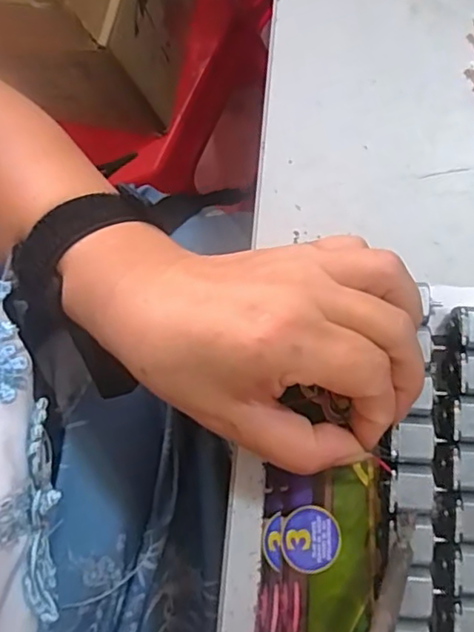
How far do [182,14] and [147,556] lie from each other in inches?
19.33

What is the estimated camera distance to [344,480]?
269 mm

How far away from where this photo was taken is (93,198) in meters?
0.27

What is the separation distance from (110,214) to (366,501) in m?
0.17

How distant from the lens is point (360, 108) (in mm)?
278

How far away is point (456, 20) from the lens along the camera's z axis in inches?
10.69

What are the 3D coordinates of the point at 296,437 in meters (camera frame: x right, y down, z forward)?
(0.025, 0.044, 0.229)

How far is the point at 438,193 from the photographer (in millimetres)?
271

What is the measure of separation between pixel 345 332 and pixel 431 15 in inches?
7.45

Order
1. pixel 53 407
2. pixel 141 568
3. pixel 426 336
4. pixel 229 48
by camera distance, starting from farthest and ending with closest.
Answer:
pixel 229 48 > pixel 141 568 > pixel 53 407 > pixel 426 336

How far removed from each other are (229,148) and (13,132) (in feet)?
1.46

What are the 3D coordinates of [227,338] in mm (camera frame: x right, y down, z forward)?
(-2, 6, 212)

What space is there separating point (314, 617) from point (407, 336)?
0.13m

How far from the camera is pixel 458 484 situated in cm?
24.5

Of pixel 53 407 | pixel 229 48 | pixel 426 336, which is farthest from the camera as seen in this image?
pixel 229 48

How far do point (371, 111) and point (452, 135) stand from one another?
4.4cm

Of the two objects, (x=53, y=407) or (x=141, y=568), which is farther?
(x=141, y=568)

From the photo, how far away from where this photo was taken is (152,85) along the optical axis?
0.55 metres

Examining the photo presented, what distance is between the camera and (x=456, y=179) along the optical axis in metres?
0.27

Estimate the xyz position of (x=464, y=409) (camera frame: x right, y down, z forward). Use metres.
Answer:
(0.100, 0.039, 0.246)

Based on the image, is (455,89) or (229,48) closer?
(455,89)

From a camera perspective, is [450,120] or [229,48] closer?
[450,120]

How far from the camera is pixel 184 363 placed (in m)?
0.22
